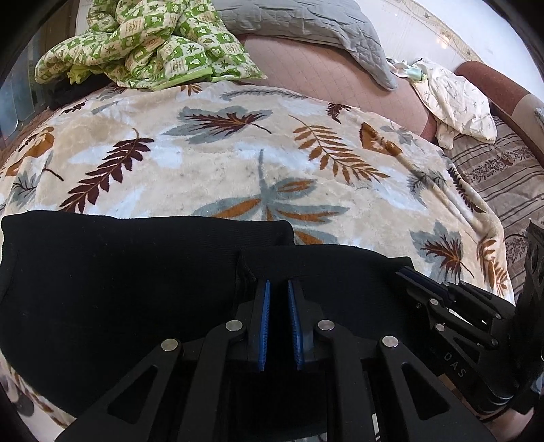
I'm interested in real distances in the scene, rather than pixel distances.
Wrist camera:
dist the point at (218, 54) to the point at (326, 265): 19.4 inches
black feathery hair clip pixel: not found
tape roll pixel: not in this picture
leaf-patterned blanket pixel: (221, 163)
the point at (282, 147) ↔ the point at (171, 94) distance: 9.7 inches
